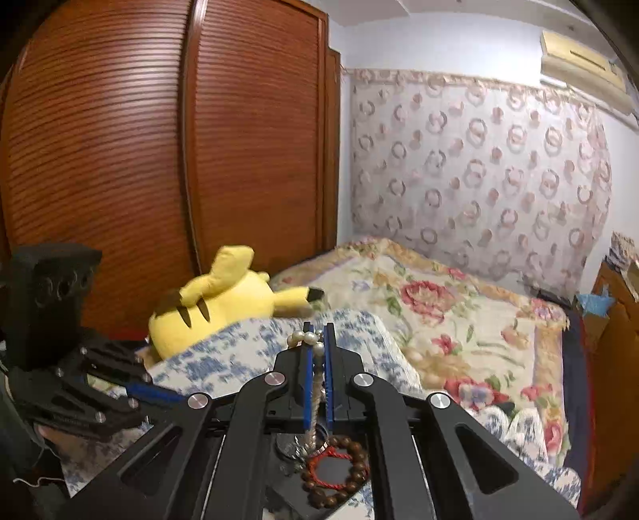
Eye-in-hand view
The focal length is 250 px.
Q1. I wonder if pixel (276, 200) is further away from the camera than the plush toy at pixel (224, 304).
A1. yes

Q2. Camera-wise, the brown louvered wardrobe at pixel (159, 159) or pixel (437, 283), which is closer?
A2. The brown louvered wardrobe at pixel (159, 159), it seems.

Q3. depth from camera for pixel (285, 213)
Measure in mm.
A3. Depth: 1132 mm.

Q4. What's the distance from my viewpoint to pixel (211, 242), in mm?
A4. 866 mm or so.

Q5. Please report the distance between the lens and pixel (160, 248). Measure in mm.
A5. The camera is 745 mm from pixel (160, 248).

